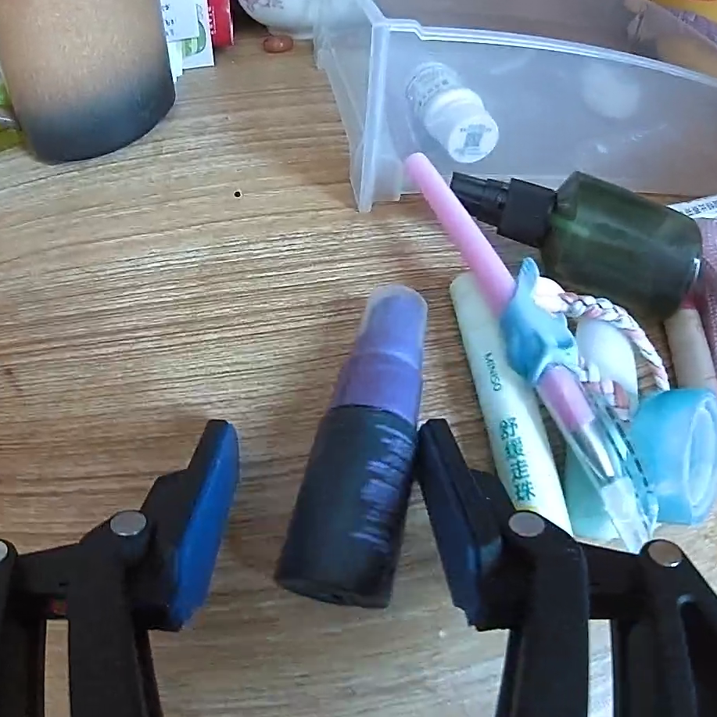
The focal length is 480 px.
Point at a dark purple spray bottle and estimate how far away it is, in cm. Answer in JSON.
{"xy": [344, 535], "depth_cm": 8.6}
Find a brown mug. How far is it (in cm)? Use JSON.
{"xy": [70, 16], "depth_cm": 14.9}
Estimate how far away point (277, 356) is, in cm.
14.5
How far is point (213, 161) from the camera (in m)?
0.207
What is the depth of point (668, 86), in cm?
14.5
